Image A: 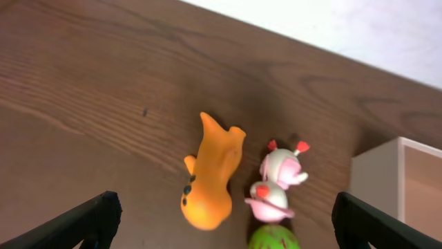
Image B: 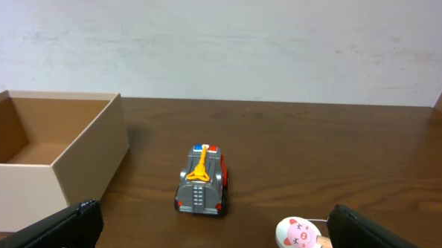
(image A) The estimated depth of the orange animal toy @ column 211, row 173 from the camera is 29.0 cm.
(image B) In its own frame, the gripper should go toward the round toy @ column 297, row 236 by 9.1 cm right and 14.1 cm down.
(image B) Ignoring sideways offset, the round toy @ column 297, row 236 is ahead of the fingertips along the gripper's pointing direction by 12.0 cm.
